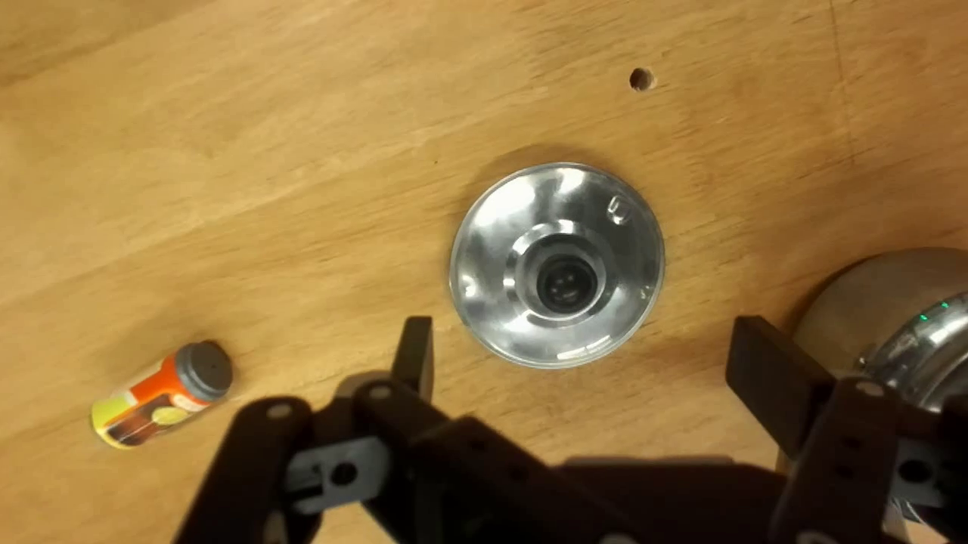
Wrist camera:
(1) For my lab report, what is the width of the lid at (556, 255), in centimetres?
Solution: 9.3 cm
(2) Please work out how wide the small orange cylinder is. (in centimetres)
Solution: 2.6 cm
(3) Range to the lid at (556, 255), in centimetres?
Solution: 22.8 cm
